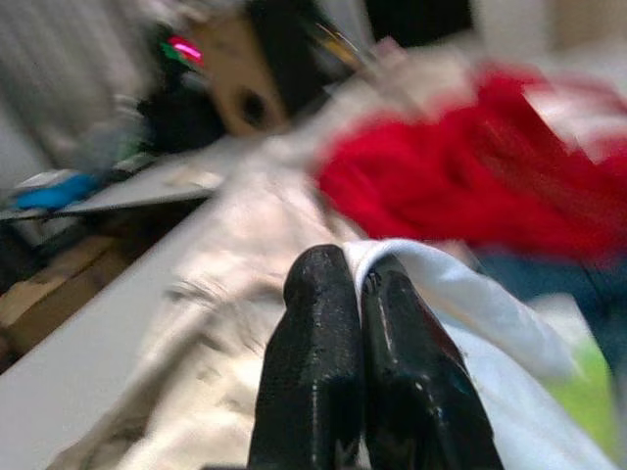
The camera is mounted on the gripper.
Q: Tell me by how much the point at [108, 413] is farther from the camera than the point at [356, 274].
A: 20 centimeters
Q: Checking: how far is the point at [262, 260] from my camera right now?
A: 35 centimeters
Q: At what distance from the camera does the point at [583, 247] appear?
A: 25 centimeters
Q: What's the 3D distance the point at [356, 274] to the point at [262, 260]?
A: 28 centimeters
